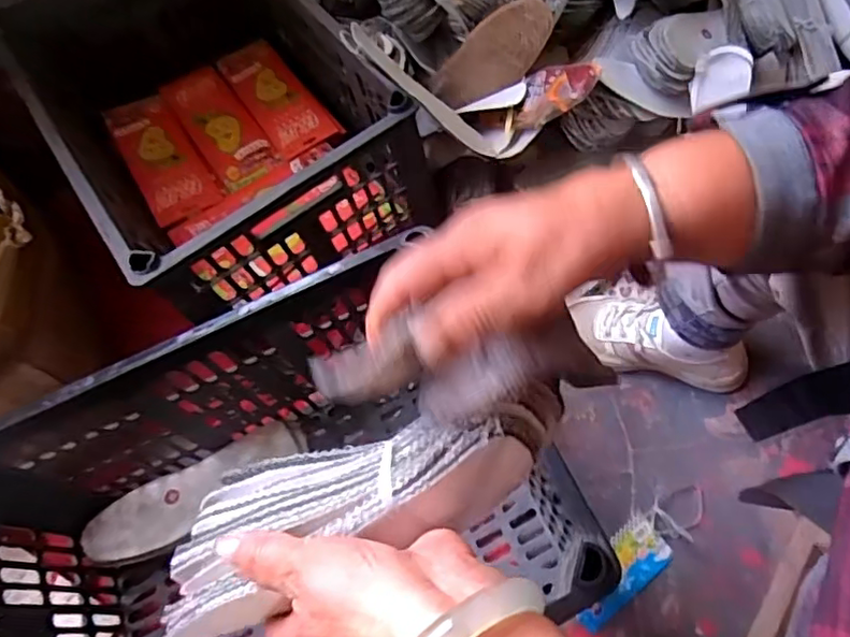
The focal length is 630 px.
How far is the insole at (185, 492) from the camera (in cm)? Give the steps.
Edges: (84, 553), (306, 442)
True size ≈ 28.1 cm
Size in pixels = √((306 − 84)² + (553 − 442)²) = 248 px
Depth = focal length × true size ÷ size in pixels = 630 × 28.1 ÷ 248 = 71.4 cm
